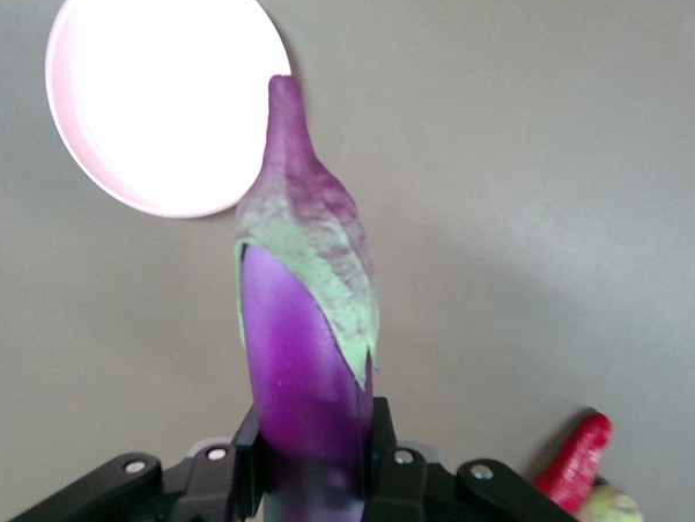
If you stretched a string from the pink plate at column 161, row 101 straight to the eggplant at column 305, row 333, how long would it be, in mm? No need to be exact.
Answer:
Just about 350 mm.
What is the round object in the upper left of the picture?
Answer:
It is a plate.
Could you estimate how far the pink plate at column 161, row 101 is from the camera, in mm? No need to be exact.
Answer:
The pink plate at column 161, row 101 sits about 382 mm away.
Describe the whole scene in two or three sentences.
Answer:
A black gripper holds a purple eggplant with a green and purple cap above a plain grey surface. A round plate with a pinkish rim, its middle washed out by bright light, is at the upper left. At the lower right, a shiny red elongated object and a pale greenish item are partly hidden behind the gripper.
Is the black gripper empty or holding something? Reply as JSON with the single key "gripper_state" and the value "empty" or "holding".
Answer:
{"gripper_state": "holding"}
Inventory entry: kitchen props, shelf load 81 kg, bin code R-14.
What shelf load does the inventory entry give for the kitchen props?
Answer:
The entry gives a shelf load of 81 kg.
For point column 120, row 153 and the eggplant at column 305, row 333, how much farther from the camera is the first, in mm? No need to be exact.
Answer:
by 285 mm
